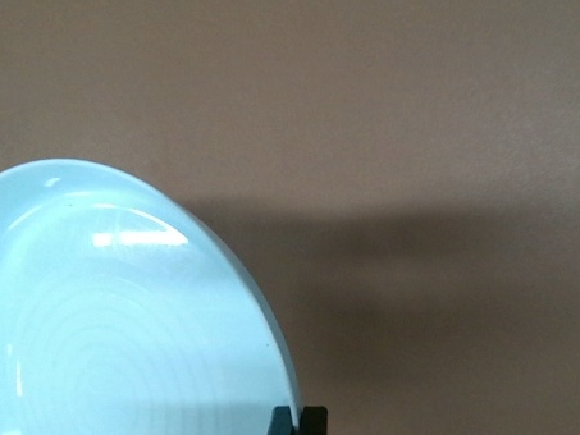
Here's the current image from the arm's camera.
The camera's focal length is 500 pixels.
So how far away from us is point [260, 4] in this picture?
0.331m
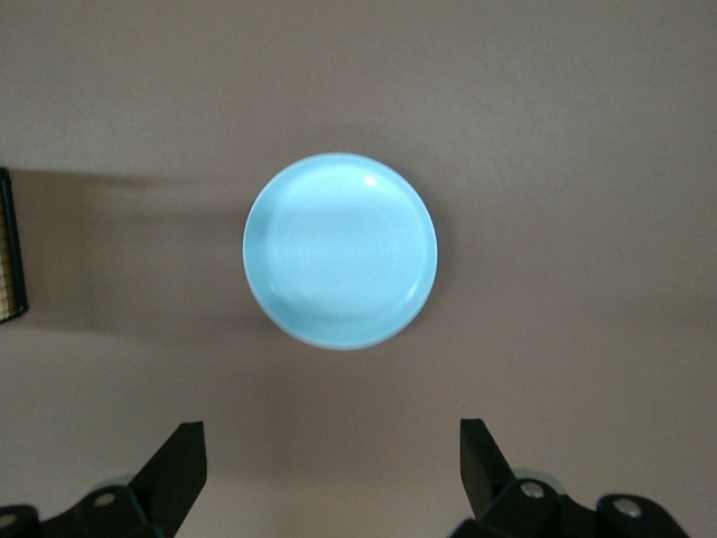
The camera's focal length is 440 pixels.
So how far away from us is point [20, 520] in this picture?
0.096m
